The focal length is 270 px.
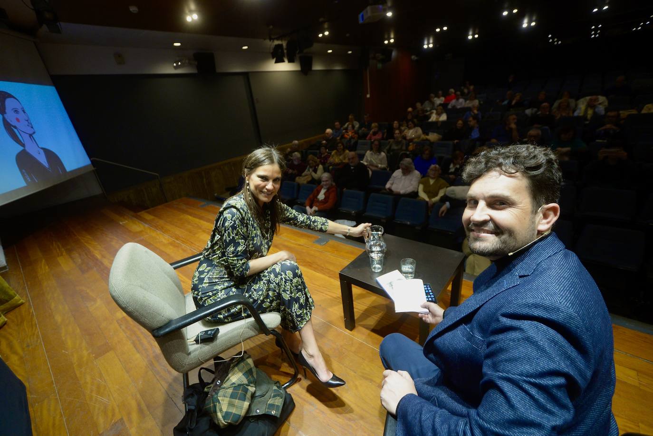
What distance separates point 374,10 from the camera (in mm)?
4316

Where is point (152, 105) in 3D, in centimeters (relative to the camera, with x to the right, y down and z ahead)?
(-385, -249, 594)

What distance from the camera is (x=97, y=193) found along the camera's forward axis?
548 cm

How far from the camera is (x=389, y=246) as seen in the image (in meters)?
1.82

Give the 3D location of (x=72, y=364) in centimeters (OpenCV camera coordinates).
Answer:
(-167, 96, 176)

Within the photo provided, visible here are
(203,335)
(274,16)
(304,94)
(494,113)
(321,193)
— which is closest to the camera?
(203,335)

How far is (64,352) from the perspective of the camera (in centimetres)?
186

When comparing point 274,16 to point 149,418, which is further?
point 274,16

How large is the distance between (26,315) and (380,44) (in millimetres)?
10596

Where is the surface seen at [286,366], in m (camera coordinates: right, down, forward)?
(-0.25, 0.91, 1.64)

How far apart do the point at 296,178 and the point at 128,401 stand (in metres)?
4.22

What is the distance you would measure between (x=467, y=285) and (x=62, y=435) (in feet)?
8.71

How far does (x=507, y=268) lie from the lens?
2.49ft

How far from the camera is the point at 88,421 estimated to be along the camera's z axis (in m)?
1.41

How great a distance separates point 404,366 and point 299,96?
9.37 metres

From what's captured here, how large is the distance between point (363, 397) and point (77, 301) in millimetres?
2631

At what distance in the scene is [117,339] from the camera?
1.94m

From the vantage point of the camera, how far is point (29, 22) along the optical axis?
3730 millimetres

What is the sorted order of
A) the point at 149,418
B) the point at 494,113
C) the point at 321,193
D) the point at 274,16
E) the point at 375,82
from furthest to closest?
the point at 375,82 → the point at 494,113 → the point at 274,16 → the point at 321,193 → the point at 149,418

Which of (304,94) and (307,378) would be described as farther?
(304,94)

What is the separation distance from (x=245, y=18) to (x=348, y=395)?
584cm

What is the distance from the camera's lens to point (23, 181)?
3455 mm

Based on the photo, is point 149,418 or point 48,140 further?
point 48,140
